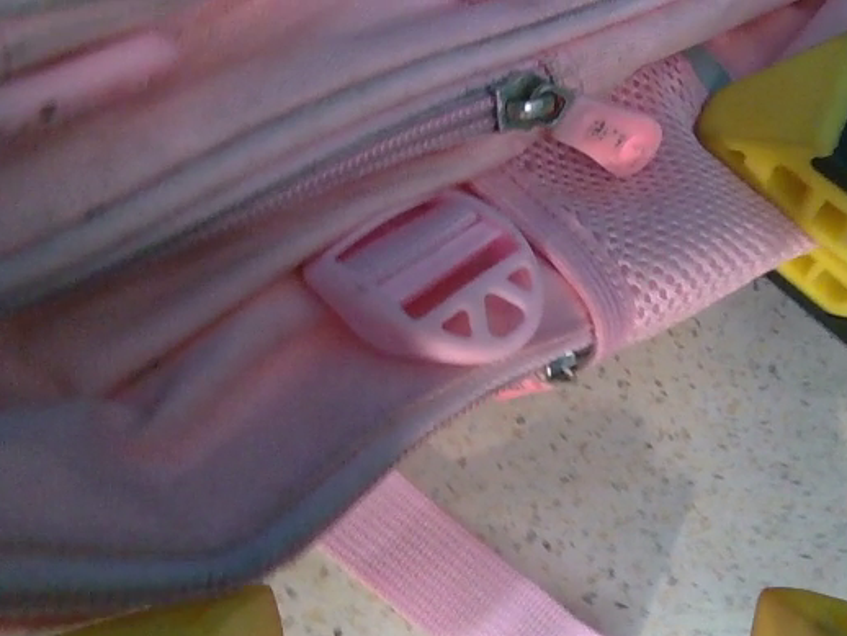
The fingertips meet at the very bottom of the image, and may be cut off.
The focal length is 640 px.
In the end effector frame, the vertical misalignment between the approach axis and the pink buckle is 0.040m up.
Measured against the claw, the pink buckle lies left.
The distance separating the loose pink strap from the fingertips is 0.072m.
